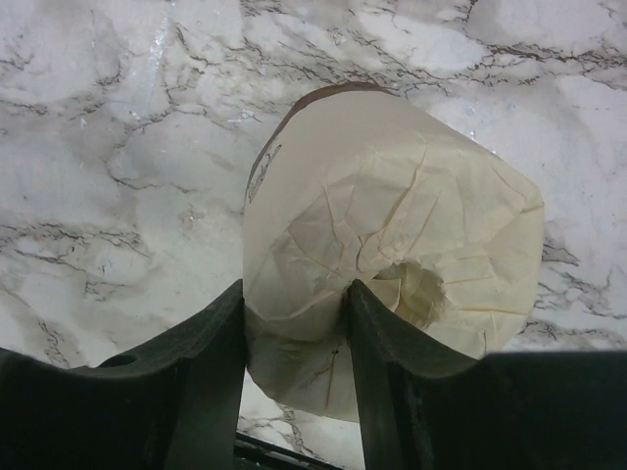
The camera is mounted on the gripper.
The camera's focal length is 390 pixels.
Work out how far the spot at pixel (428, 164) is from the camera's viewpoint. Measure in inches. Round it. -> around 5 inches
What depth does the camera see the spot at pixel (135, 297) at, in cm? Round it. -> around 26 centimetres
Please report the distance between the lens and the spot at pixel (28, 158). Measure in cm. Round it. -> around 24 centimetres
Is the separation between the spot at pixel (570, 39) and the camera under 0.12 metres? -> no
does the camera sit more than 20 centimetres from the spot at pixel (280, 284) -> no
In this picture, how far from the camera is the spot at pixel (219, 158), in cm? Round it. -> around 24 centimetres
